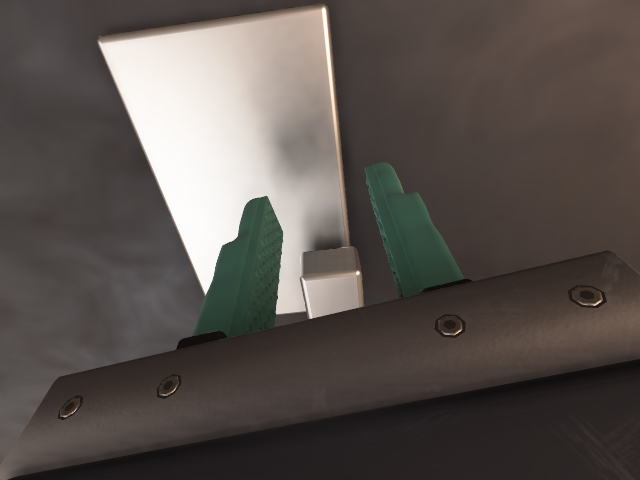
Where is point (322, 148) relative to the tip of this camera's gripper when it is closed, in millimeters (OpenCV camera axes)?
(0, -25, 12)

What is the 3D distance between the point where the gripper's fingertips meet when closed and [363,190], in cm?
3.9

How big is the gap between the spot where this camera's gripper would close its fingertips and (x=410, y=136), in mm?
54

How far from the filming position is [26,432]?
0.218 ft

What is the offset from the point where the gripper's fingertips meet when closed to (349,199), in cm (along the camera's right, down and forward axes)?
(1.4, -0.5, 3.4)

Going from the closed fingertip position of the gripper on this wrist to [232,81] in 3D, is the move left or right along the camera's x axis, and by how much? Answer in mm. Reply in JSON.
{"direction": "left", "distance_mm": 36}

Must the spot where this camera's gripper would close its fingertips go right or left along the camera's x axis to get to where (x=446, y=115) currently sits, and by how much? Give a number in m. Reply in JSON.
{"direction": "right", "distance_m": 0.056}

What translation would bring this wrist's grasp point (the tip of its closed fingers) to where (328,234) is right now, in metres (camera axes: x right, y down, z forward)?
(0.004, 0.013, 0.039)

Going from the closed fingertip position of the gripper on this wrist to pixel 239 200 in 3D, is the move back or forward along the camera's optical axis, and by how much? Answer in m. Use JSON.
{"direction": "forward", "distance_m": 0.026}

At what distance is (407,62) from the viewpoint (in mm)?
149

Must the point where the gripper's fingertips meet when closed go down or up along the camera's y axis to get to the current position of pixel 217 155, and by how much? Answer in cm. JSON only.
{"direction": "up", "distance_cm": 2.2}

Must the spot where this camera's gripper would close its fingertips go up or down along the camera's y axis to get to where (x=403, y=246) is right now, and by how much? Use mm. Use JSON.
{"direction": "down", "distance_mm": 18}

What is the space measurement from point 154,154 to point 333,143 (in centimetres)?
8.1

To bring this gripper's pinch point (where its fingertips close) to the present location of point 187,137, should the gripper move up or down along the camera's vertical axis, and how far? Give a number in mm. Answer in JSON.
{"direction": "up", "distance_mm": 29}

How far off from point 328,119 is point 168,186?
82mm

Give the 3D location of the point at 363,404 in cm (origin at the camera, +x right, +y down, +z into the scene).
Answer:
(0.6, 2.4, 5.2)

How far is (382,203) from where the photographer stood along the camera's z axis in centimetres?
11.8

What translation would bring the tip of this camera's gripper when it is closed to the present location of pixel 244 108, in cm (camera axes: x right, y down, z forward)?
(-3.3, -3.9, 0.0)

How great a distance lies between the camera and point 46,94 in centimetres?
15.3

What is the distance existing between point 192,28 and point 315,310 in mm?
132
